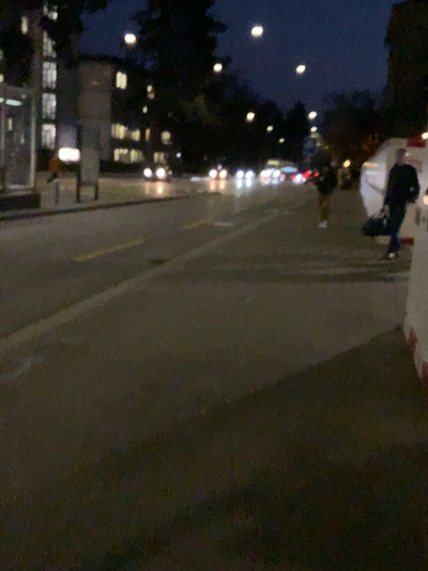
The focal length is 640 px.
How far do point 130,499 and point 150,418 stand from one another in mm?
854

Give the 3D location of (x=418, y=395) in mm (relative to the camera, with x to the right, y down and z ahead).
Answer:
(1297, 693, 4114)

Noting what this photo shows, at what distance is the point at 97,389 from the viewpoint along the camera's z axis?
12.8 ft

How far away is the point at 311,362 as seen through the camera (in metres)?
4.67

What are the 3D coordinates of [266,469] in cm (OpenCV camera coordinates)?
(24, 84, 300)

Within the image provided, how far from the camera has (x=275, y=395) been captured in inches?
156

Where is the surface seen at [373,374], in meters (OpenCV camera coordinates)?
(1.11, 0.61, 4.48)

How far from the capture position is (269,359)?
15.4 ft

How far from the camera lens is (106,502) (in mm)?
2632

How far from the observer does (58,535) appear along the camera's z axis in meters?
2.38

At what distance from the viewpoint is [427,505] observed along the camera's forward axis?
9.10 ft

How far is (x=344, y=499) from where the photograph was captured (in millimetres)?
2779

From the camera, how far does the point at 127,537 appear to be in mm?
2396
